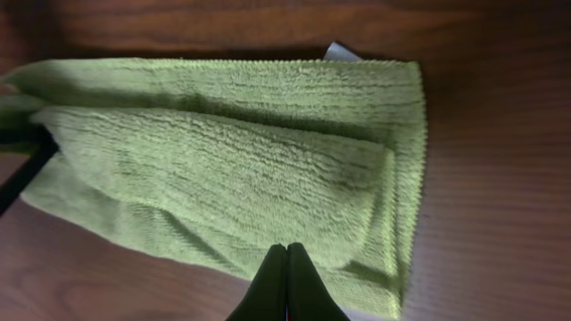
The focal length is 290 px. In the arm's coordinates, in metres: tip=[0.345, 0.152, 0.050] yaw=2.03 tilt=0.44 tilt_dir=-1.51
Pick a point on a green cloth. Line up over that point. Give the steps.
Green cloth: at (228, 157)
Spot straight below the gripper: (321, 211)
Gap right in the picture ≈ -0.049 m
Gap up in the picture ≈ 0.021 m
Picture right, in the arm's axes = (cos(yaw), sin(yaw)) = (cos(2.03), sin(2.03)) = (-0.443, 0.896)
Picture up, in the arm's axes = (-sin(yaw), cos(yaw)) = (-0.896, -0.443)
Move = gap right * picture right + gap up * picture up = -0.049 * (-0.443, 0.896) + 0.021 * (-0.896, -0.443) = (0.003, -0.053) m
Target = tip + move = (0.345, 0.152) + (0.003, -0.053) = (0.348, 0.099) m
Distance to move = sqrt(0.003^2 + (-0.053)^2) = 0.053 m
Lined up before the move (within 0.02 m)? 0.053 >= 0.02, so no
